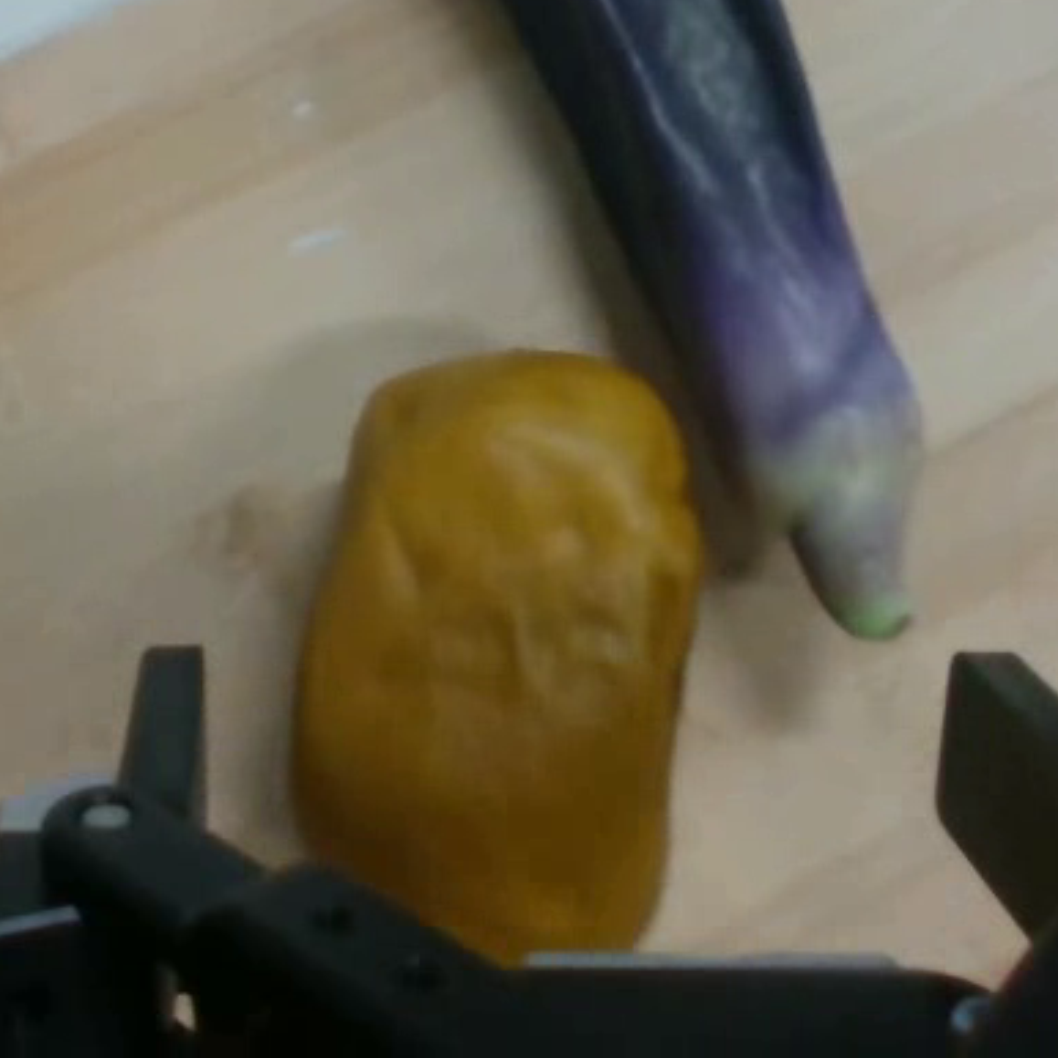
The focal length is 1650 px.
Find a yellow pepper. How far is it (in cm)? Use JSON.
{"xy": [502, 612], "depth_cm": 22.8}
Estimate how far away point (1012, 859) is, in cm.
15.4
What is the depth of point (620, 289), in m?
0.289
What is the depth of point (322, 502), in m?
0.280
